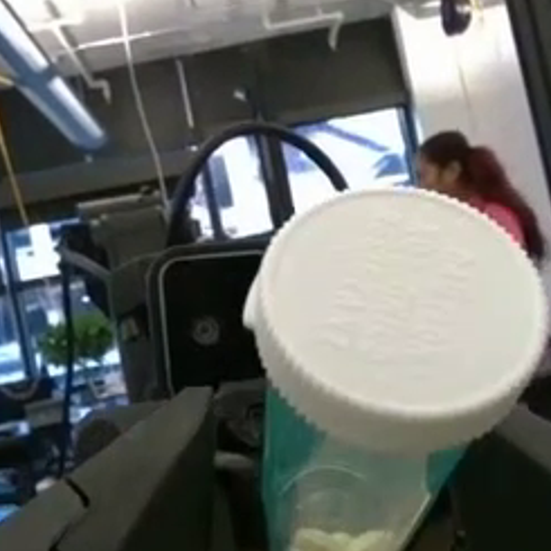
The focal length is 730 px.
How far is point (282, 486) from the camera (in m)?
0.087
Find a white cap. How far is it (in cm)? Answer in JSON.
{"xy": [396, 309], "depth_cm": 5.9}
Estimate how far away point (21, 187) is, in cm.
442.2
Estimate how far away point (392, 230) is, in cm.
6.3
